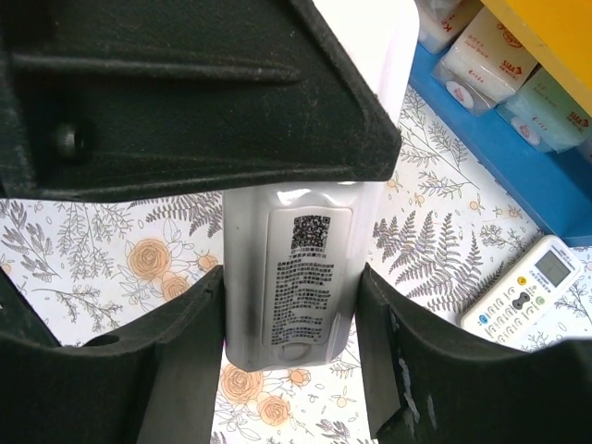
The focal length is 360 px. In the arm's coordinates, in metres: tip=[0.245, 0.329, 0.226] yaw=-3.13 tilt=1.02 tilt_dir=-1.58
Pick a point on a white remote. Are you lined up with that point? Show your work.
White remote: at (548, 270)
Spot straight below the gripper: (292, 272)
Gap right in the picture ~ 0.247 m
Gap up in the picture ~ 0.007 m
Picture right, in the arm's axes = (cos(yaw), sin(yaw)) = (cos(-3.13), sin(-3.13)) = (-1.000, -0.012)
Picture up, in the arm's axes = (-sin(yaw), cos(yaw)) = (0.012, -1.000)
Move = gap right * picture right + gap up * picture up = 0.247 * (-1.000, -0.012) + 0.007 * (0.012, -1.000) = (-0.247, -0.010) m
Target = tip + move = (0.245, 0.329) + (-0.247, -0.010) = (-0.002, 0.319) m
Distance to move = sqrt((-0.247)**2 + (-0.010)**2) = 0.247 m
Lined up (within 0.02 m)? 0.247 >= 0.02, so no
